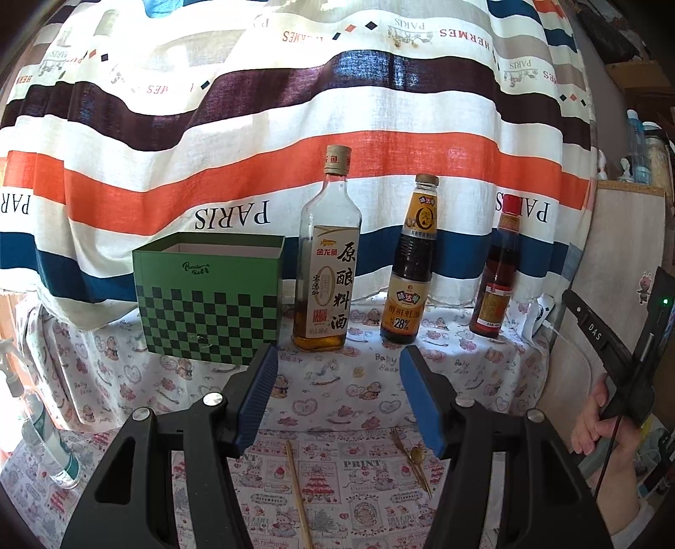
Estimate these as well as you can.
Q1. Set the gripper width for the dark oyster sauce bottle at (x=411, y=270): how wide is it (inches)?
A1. roughly 2.1 in

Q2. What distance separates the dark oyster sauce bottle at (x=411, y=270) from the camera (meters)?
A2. Looks like 0.342 m.

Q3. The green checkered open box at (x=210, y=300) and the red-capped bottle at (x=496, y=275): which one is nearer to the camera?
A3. I'd say the green checkered open box.

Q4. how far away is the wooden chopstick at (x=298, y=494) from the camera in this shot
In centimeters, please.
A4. It's about 23.7 cm away.

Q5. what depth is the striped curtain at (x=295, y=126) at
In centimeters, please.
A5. Maybe 30.6 cm.

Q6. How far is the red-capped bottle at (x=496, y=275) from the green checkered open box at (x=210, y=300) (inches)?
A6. Approximately 17.0 in.

